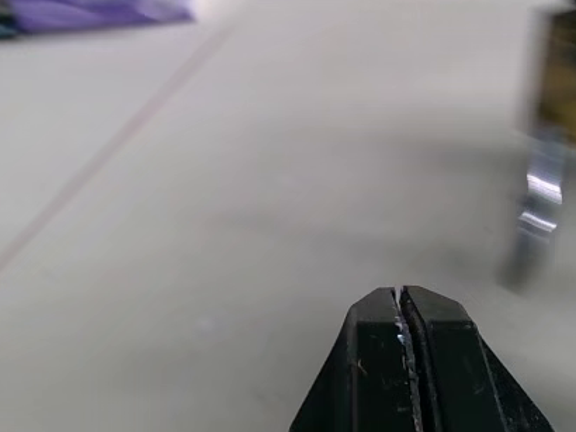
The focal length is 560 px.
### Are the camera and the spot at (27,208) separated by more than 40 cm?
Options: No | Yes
No

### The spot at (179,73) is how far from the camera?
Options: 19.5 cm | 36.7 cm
36.7 cm

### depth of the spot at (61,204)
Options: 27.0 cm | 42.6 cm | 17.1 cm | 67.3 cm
27.0 cm

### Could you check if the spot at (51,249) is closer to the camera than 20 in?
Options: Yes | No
Yes

